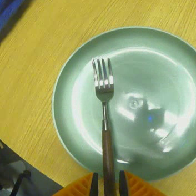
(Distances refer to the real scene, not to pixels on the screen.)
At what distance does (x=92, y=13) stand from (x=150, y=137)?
0.784 feet

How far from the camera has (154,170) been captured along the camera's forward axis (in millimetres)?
194

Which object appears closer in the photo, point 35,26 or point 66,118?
point 66,118

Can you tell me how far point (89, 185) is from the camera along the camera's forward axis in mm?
117

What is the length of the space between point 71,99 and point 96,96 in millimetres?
33

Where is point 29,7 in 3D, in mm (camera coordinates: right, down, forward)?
(-148, -219, 319)

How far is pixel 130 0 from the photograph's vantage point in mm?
260

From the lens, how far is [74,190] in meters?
0.109

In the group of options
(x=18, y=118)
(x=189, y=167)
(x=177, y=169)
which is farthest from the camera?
(x=18, y=118)

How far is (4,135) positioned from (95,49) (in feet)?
0.733

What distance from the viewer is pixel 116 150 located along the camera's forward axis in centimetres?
21.9

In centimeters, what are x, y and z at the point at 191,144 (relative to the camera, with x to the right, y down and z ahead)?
(11.2, 6.4, 19.2)

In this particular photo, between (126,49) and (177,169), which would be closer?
(177,169)

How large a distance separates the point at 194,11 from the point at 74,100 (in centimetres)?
24.5

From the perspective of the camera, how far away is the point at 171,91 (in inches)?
8.52

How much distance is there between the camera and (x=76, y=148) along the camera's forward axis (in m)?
0.214

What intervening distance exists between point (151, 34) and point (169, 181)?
229 mm

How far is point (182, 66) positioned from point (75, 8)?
0.214m

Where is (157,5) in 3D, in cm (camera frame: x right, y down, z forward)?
(9.2, -17.2, 24.8)

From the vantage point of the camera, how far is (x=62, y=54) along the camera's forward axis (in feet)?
0.899

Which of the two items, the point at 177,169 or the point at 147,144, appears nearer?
the point at 177,169

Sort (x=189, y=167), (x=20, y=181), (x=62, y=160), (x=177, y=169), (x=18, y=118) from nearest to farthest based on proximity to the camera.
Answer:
(x=177, y=169) → (x=189, y=167) → (x=62, y=160) → (x=18, y=118) → (x=20, y=181)

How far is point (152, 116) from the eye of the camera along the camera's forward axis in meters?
0.218
